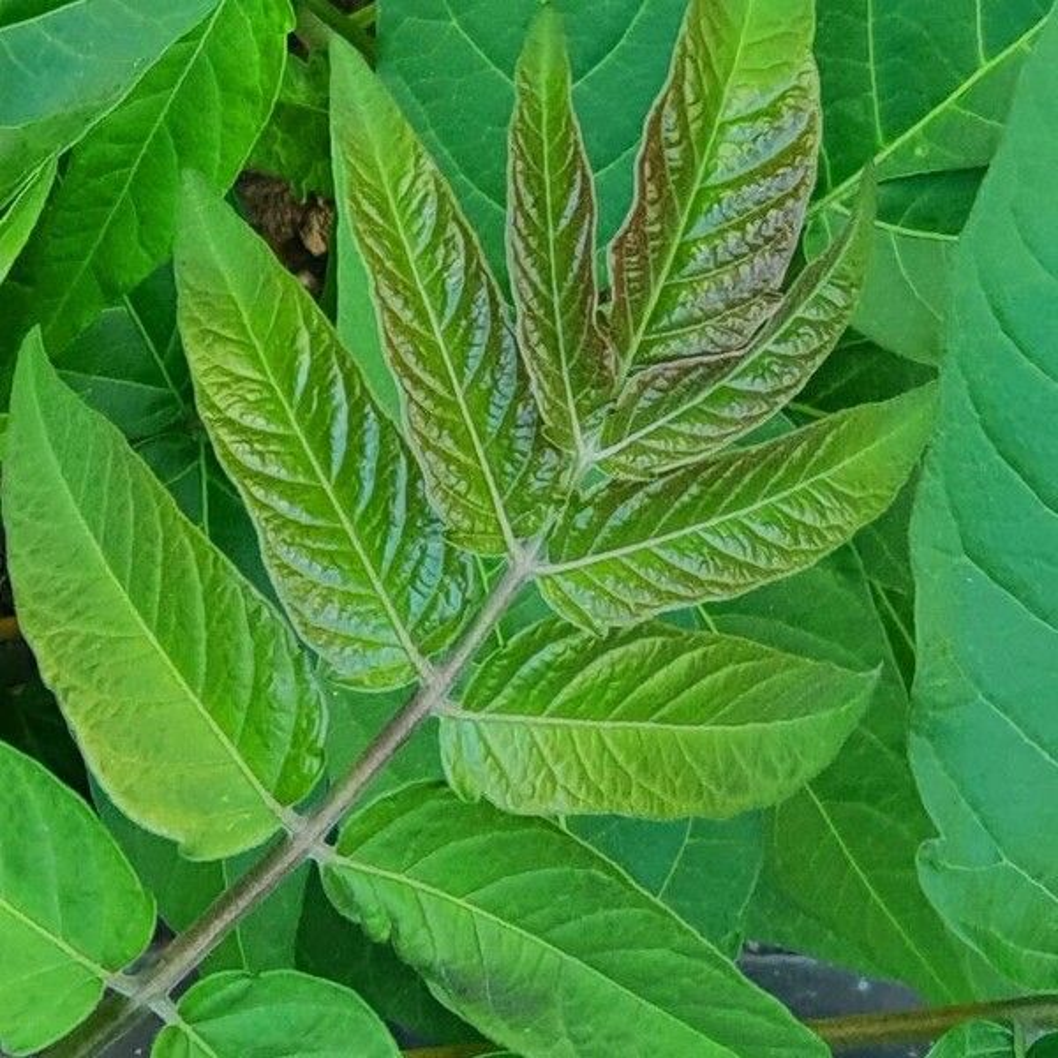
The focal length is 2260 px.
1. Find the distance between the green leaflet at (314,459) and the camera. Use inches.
The depth is 11.7 in.
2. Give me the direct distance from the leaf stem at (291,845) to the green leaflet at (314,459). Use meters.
Just about 0.058 m.
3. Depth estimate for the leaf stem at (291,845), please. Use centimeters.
Around 31.7 cm.
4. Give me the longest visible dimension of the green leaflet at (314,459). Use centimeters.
I make the green leaflet at (314,459) about 7.2 cm.
